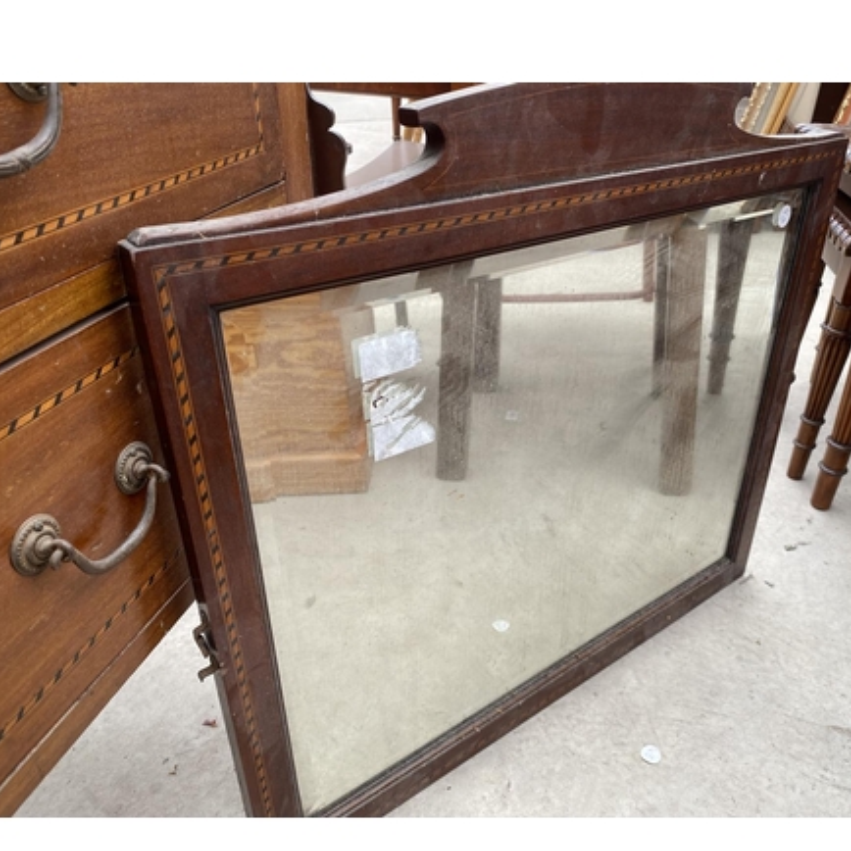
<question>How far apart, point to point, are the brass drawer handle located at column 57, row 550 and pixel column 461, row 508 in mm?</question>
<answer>My estimate is 421 mm.</answer>
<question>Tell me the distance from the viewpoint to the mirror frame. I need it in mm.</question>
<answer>The camera is 854 mm from the mirror frame.</answer>
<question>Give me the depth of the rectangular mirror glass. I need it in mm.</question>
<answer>Around 1070 mm.</answer>
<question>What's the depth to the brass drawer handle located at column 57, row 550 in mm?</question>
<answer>725 mm from the camera.</answer>
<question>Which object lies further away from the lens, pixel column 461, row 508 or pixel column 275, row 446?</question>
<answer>Looks like pixel column 461, row 508.</answer>
